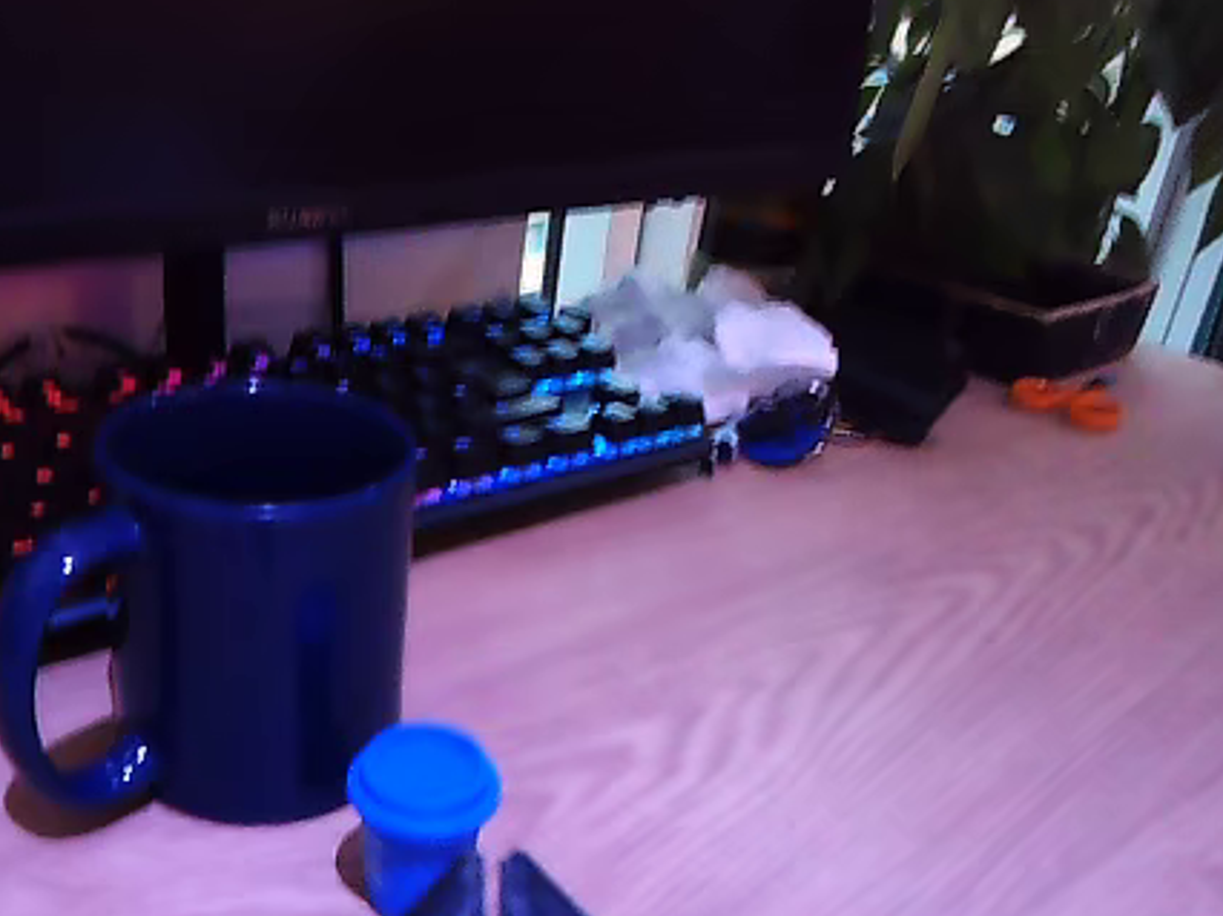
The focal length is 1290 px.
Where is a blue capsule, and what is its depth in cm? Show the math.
Position in the image: (423, 811)
Edge pixels: (365, 851), (475, 741)
Size in the image = √((475 - 365)² + (851 - 741)²) = 156 px
Physical size ≈ 3.7 cm
Distance = focal length · physical size / size in the image = 1290 · 3.7 / 156 = 30.6 cm
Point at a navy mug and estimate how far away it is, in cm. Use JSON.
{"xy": [251, 598], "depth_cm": 30.9}
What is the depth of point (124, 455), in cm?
34.0
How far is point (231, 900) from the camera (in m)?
0.323
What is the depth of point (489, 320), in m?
0.578
